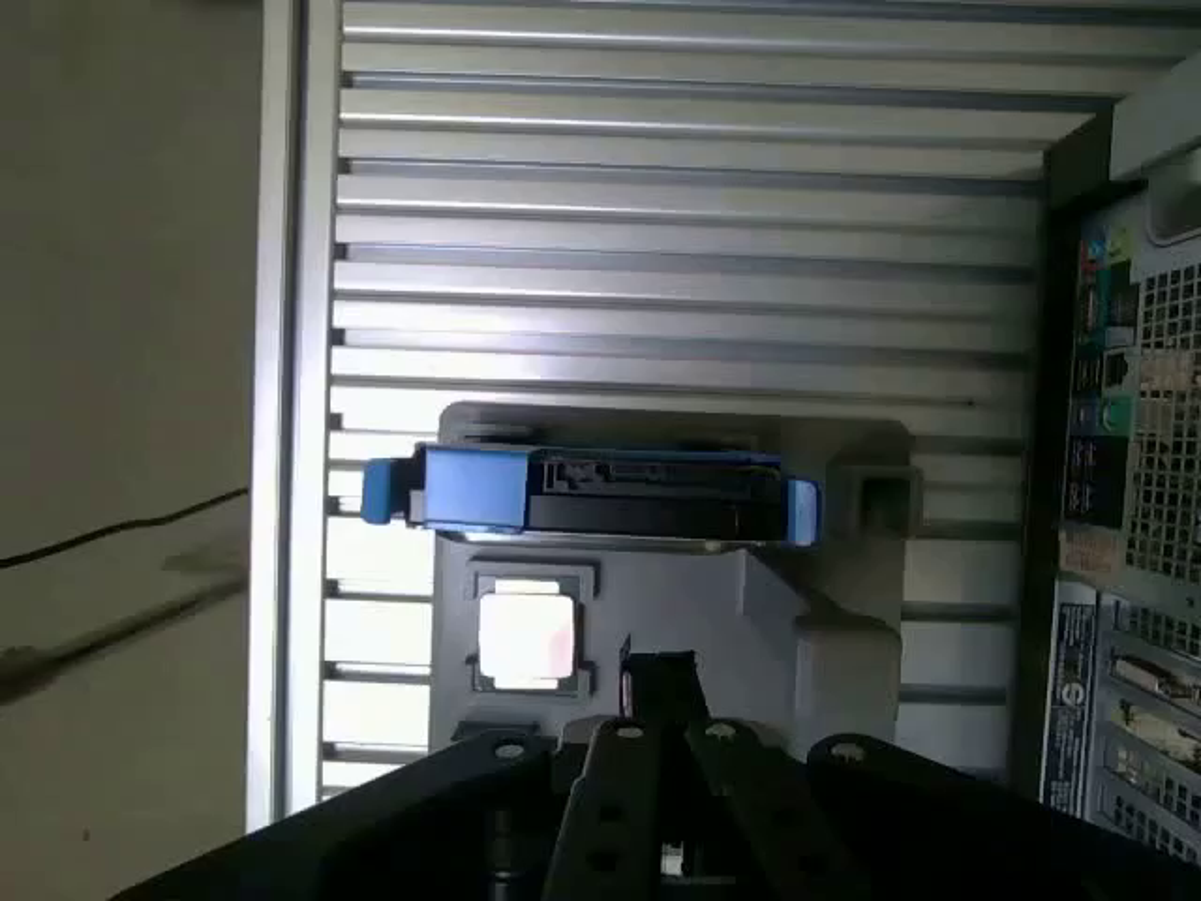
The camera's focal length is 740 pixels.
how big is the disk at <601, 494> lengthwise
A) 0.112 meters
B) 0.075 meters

A)

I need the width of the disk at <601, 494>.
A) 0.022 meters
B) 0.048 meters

A)

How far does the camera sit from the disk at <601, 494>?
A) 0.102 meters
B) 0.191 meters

B)

